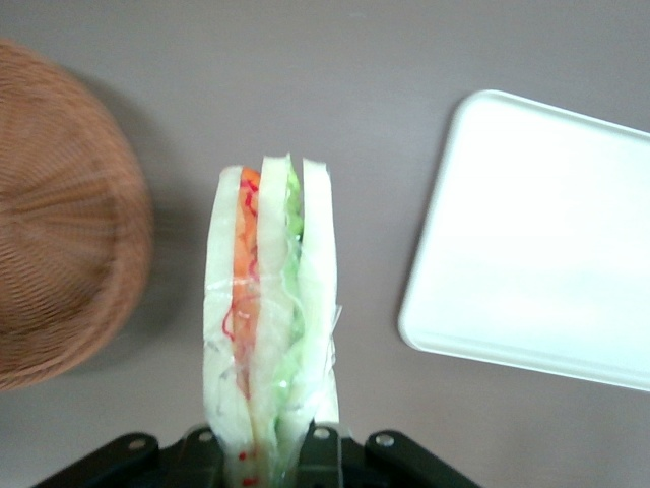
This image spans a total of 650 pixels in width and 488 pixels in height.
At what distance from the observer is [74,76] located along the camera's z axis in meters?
0.346

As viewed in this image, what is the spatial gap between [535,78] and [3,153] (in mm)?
491

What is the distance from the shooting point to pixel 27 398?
389 mm

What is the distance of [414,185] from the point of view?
388 mm

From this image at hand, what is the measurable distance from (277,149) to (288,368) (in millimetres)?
291

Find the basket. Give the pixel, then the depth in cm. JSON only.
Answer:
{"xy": [60, 284], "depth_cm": 35.6}

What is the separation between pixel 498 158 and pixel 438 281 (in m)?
0.137

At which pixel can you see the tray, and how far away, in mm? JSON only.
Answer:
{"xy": [537, 244], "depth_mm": 410}

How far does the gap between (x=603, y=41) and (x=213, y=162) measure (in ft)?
1.296

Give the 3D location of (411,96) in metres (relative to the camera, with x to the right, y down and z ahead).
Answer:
(0.080, -0.146, 0.374)

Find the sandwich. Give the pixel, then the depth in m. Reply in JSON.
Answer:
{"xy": [269, 305], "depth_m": 0.118}

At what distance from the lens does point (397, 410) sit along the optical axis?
42.6 centimetres

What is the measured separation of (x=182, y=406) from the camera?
1.326 ft

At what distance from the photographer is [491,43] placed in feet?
1.224

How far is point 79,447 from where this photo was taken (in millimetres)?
403

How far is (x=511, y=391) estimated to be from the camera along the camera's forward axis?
0.435 meters

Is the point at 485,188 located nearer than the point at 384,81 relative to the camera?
No

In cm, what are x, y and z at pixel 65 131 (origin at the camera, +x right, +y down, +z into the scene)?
(-22.5, -10.1, 33.5)

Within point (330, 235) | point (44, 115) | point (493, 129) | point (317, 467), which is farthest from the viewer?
point (493, 129)

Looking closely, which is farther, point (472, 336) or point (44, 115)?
point (472, 336)
